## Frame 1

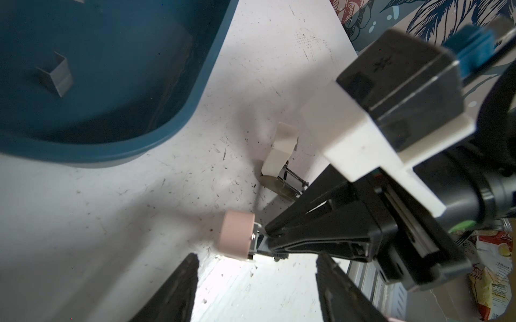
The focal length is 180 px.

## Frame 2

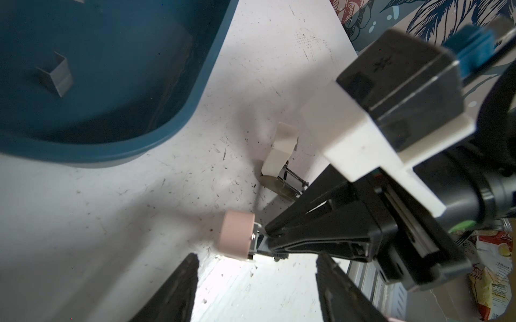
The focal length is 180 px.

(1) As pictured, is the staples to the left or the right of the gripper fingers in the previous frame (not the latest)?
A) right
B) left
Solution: B
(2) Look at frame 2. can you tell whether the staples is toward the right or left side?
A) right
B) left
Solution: B
